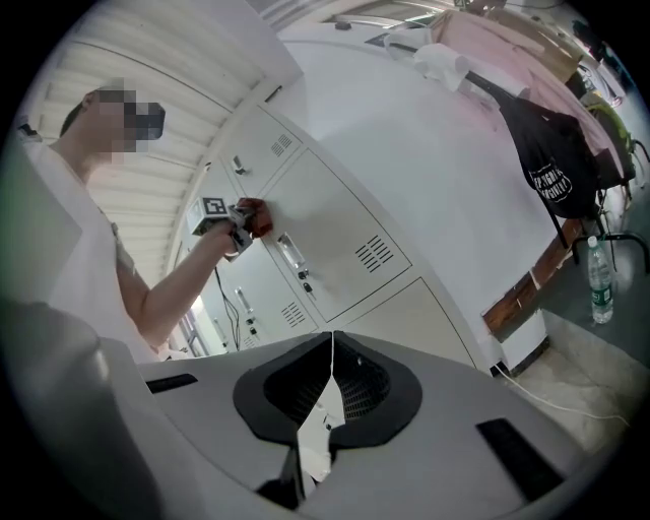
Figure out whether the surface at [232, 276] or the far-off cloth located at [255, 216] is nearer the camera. The far-off cloth located at [255, 216].
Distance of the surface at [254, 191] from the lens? 47.3 cm.
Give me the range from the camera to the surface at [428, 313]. 30.1 cm.
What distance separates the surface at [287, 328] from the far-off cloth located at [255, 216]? 36.2 cm.
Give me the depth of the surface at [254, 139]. 47.4 cm.
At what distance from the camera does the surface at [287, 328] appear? 45.3 cm.
